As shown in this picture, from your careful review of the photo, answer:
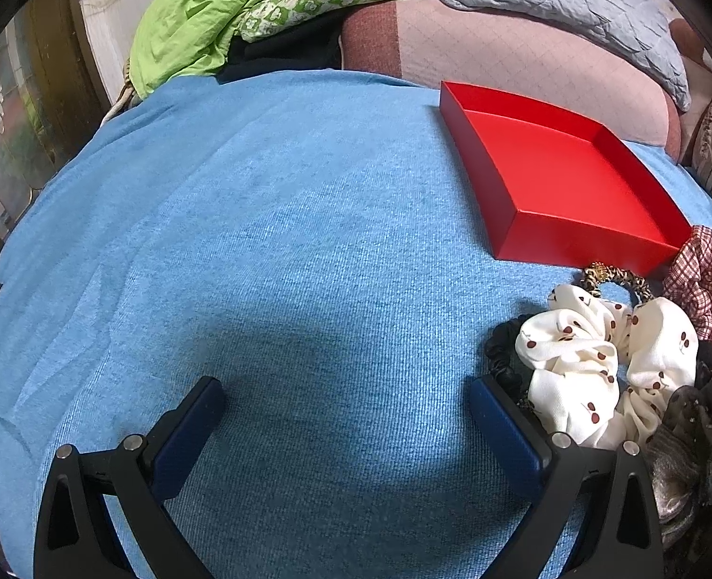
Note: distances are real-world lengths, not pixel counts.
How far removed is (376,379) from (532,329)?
0.200ft

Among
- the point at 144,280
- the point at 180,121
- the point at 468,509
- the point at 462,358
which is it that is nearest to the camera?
the point at 468,509

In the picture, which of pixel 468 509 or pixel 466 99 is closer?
pixel 468 509

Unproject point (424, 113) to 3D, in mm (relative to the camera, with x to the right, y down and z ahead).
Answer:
(75, -189, 265)

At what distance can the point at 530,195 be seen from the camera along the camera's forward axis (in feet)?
0.568

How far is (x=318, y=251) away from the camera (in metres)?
0.144

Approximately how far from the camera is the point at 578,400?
67mm

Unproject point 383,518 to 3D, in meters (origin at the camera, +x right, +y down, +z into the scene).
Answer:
(0.010, 0.077, 0.075)

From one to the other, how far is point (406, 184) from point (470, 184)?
0.047 m

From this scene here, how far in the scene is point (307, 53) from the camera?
0.398 m

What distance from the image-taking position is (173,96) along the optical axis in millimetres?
338

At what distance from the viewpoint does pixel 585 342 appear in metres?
0.076

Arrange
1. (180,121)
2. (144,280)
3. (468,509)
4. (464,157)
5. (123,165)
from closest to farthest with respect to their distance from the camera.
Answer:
(468,509)
(144,280)
(464,157)
(123,165)
(180,121)

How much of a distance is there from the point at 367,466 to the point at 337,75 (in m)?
0.478

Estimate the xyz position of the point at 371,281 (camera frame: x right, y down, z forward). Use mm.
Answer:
(7, -4, 133)

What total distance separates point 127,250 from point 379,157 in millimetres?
193

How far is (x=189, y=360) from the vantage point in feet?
0.356

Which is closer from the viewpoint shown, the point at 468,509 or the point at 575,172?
the point at 468,509

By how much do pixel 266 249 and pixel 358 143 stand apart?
0.429 feet

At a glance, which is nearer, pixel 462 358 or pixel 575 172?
pixel 462 358

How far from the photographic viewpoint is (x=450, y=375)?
0.105 metres

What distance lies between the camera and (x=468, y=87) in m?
0.243
